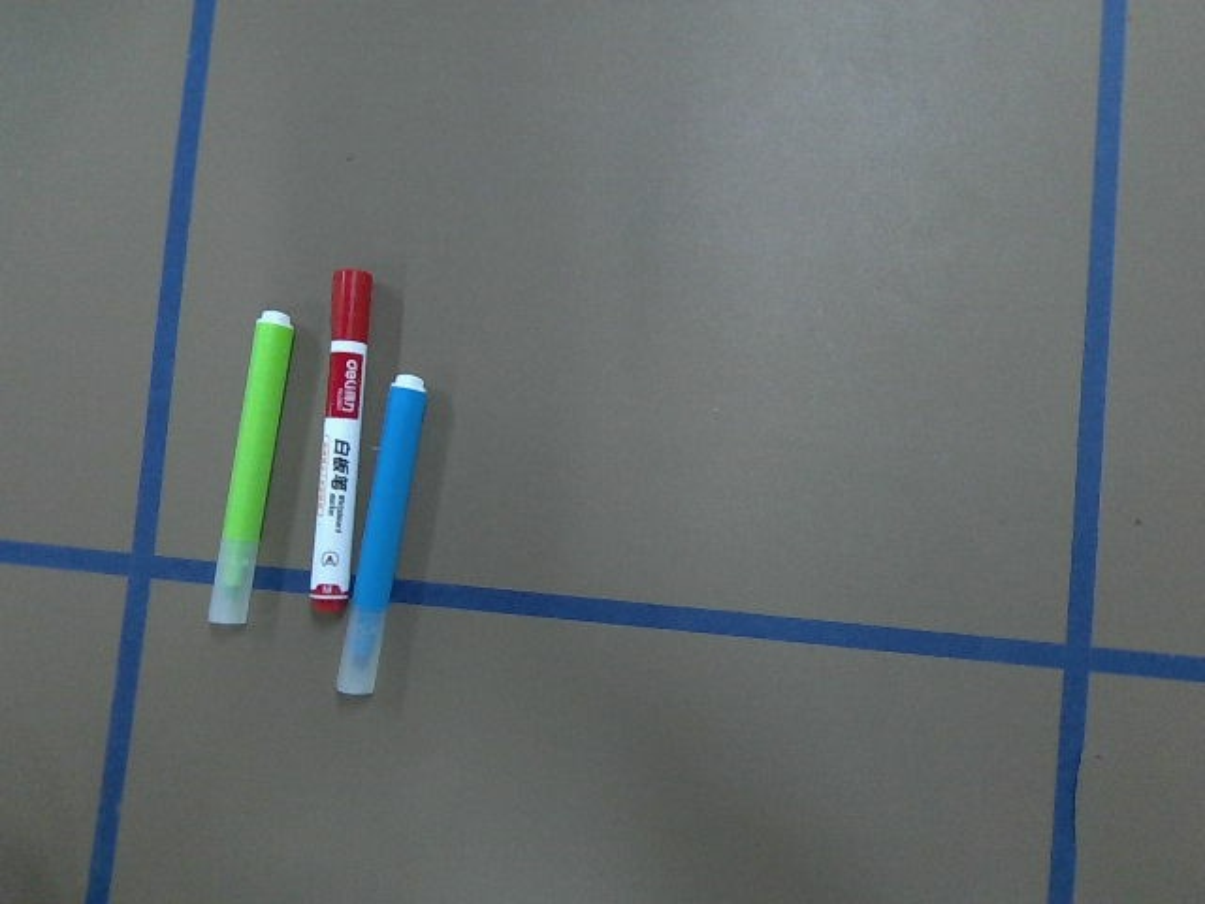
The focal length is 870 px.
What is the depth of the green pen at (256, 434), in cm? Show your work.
Real size ≈ 13.4 cm
Edges: (226, 623), (277, 311)
Size in pixels = √((277 − 226)² + (623 − 311)²) = 316 px
Distance from the camera = focal length × real size / size in pixels = 870 × 13.4 / 316 = 36.9 cm
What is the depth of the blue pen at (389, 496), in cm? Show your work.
Real size ≈ 13.5 cm
Edges: (354, 693), (411, 374)
Size in pixels = √((411 − 354)² + (693 − 374)²) = 324 px
Distance from the camera = focal length × real size / size in pixels = 870 × 13.5 / 324 = 36.2 cm
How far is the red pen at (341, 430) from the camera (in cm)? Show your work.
Real size ≈ 14.2 cm
Edges: (328, 610), (353, 270)
Size in pixels = √((353 − 328)² + (610 − 270)²) = 341 px
Distance from the camera = focal length × real size / size in pixels = 870 × 14.2 / 341 = 36.2 cm
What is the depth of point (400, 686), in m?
0.36
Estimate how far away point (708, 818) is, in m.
0.35
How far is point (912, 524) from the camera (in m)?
0.36
